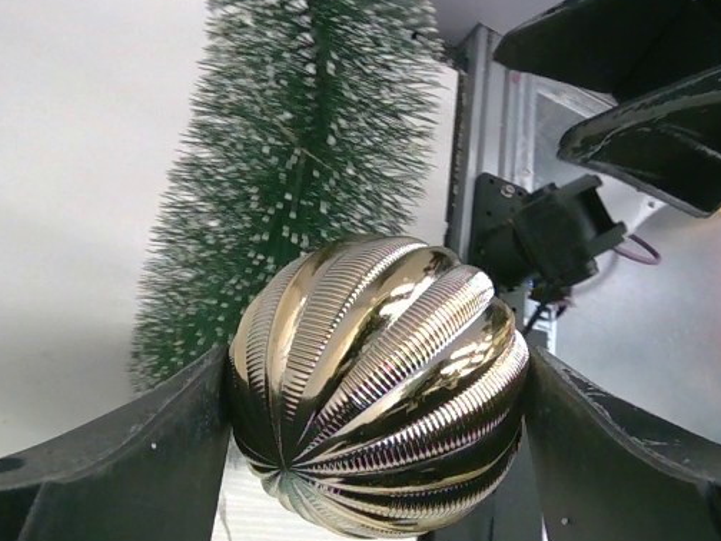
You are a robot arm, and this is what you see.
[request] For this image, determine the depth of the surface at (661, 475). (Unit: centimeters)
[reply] 6.9 cm.
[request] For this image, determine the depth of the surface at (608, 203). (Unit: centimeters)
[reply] 48.1 cm.
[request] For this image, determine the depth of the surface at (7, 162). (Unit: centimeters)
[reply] 43.5 cm.
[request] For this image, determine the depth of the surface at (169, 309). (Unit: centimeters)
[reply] 25.8 cm.
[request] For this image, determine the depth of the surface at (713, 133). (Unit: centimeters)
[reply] 20.8 cm.
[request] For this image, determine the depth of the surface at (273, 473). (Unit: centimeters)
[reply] 11.9 cm.
